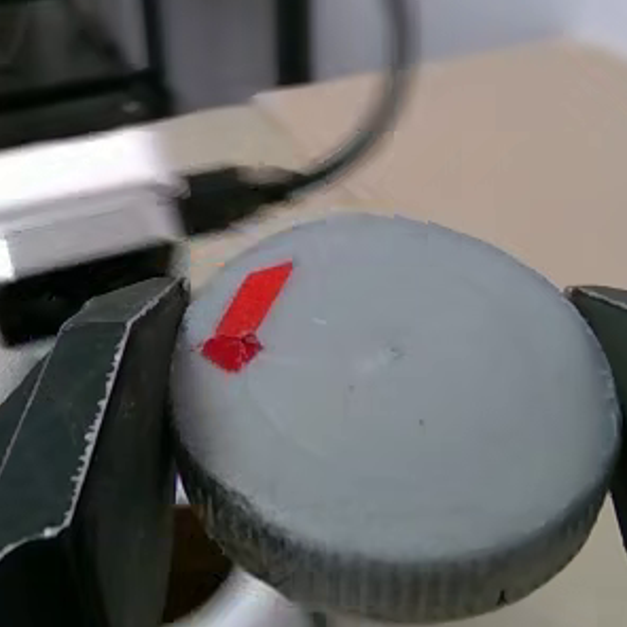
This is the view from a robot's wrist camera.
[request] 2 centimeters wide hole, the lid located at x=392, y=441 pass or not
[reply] No.
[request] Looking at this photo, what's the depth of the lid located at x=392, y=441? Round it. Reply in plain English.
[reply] The picture puts the lid located at x=392, y=441 at a depth of 8 centimeters.
